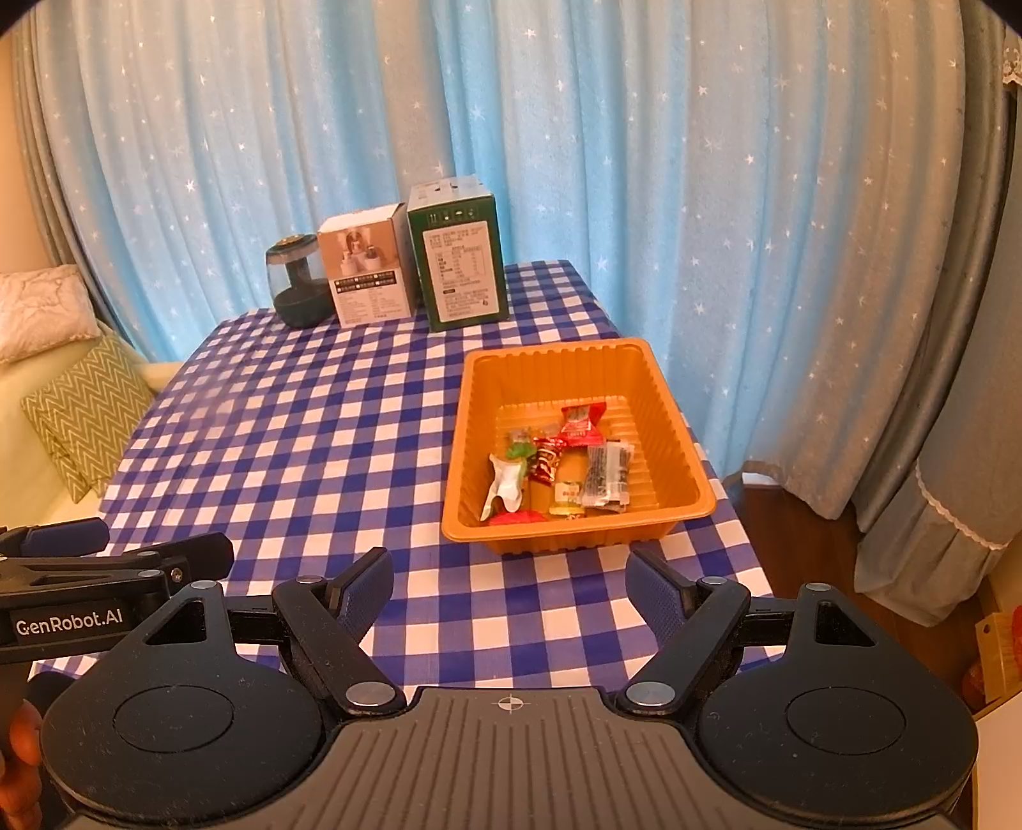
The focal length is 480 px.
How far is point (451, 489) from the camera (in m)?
0.392
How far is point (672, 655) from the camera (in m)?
0.065
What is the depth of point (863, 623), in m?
0.064
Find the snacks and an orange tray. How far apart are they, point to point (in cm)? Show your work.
Snacks: pixel (545, 462), depth ~ 47.3 cm
Orange tray: pixel (671, 422), depth ~ 42.6 cm
Offset across the image ~ 12.0 cm
Depth offset = 47.3 - 42.6 = 4.7 cm
Straight-line distance = sqrt(offset across the image**2 + depth offset**2) = sqrt(12.0**2 + 4.7**2) = 12.9 cm
